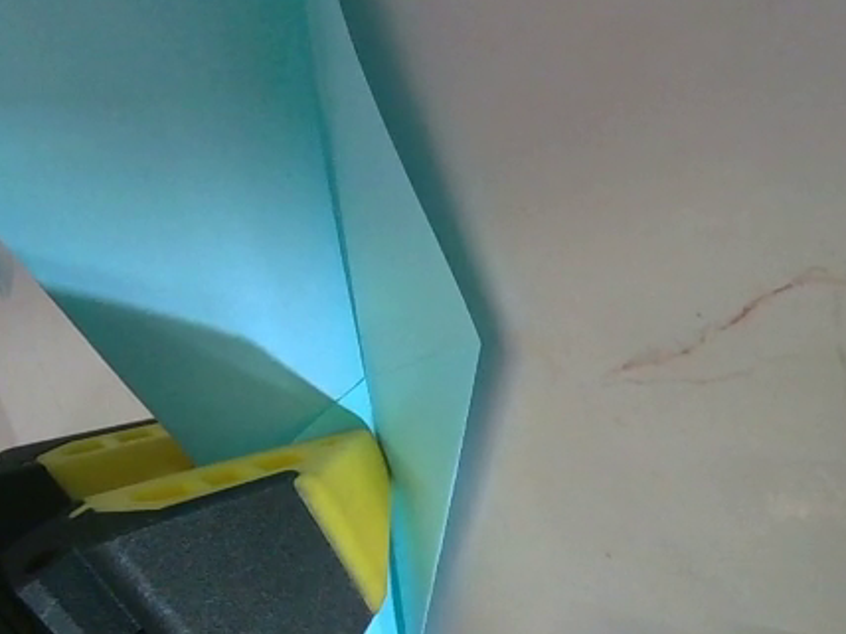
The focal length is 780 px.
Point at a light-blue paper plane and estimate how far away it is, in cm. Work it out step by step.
Position in the image: (149, 107)
Edges: (110, 365), (384, 125)
Apparent size = √((384 − 110)² + (365 − 125)²) = 364 px
Actual size ≈ 7.4 cm
Depth = focal length × actual size ÷ apparent size = 780 × 7.4 ÷ 364 = 15.9 cm
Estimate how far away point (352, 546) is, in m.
0.16
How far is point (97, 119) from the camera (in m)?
0.14
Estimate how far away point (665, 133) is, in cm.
10.2
